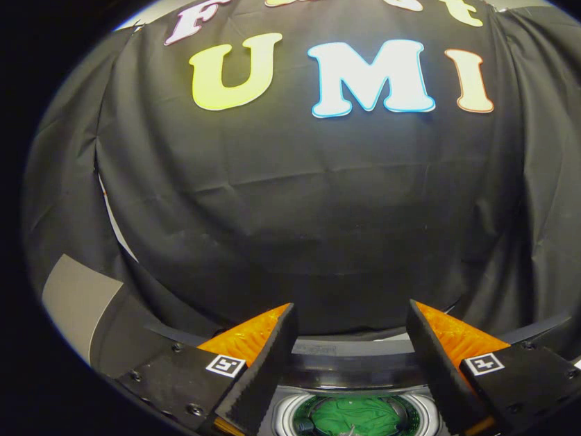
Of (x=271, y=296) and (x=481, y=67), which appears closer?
(x=481, y=67)

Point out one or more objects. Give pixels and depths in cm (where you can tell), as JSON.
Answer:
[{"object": "bunched green garment", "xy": [357, 416]}, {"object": "washing machine", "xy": [350, 368]}, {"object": "drum", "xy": [284, 423]}, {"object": "pale grey panel", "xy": [76, 302]}, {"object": "black cloth wall", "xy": [337, 226], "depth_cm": 72.0}]

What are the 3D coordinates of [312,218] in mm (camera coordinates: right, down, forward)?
(70, 1, 724)

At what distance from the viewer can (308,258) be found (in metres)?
0.785

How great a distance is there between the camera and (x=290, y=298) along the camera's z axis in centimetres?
87.7

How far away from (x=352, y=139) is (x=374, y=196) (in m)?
0.211

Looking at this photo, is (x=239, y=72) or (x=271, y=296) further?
(x=271, y=296)

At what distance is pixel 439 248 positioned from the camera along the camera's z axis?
70.4cm

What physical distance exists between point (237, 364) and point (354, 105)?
68.4 cm

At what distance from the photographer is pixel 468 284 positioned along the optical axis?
74.8cm

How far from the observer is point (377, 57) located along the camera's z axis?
47.9 centimetres

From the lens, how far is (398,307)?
0.830m

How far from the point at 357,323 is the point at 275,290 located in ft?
1.324

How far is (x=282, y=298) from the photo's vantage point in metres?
0.884

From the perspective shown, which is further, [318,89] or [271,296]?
[271,296]

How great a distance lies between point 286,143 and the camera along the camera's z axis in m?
0.650

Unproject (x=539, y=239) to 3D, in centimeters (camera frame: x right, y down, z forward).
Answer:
(74.4, 7.6, 37.6)

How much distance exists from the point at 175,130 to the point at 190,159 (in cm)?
14.2
